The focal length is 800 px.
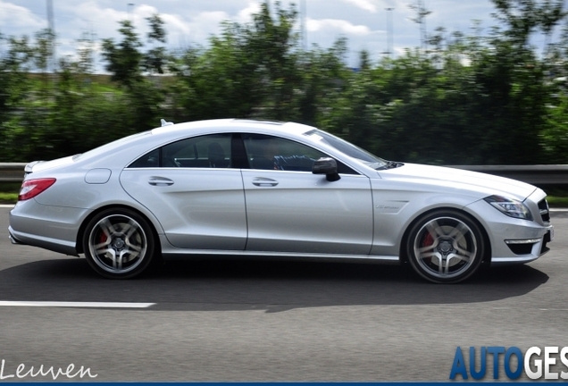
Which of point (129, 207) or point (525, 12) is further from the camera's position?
point (525, 12)

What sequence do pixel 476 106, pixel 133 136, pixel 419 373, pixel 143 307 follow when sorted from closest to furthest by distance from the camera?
pixel 419 373 < pixel 143 307 < pixel 133 136 < pixel 476 106

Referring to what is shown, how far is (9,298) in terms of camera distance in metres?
6.85

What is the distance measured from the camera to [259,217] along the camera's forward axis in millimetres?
7242

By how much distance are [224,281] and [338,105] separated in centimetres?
798

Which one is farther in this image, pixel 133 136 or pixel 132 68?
pixel 132 68

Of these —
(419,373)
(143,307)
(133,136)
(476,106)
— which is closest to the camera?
(419,373)

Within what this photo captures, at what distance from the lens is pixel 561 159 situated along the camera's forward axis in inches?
563

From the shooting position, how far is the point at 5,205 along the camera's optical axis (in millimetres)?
12469

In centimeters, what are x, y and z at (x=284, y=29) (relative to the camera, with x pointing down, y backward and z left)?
(-309, -1516, -1)

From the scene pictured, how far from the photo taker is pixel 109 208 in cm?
740

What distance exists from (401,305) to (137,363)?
2334mm

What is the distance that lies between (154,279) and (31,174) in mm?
1562

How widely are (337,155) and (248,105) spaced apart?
7.92 metres

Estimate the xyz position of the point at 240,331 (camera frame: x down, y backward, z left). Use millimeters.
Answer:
(1001, -5789, 312)

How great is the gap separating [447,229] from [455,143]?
7.52m

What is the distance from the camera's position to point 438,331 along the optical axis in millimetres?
5754

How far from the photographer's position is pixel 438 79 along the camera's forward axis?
574 inches

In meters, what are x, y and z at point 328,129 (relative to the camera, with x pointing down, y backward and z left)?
(-1.17, -14.77, -0.81)

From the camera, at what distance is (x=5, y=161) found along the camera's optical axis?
15680 mm

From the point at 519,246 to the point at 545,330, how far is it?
143 cm

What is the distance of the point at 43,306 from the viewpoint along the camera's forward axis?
21.6ft
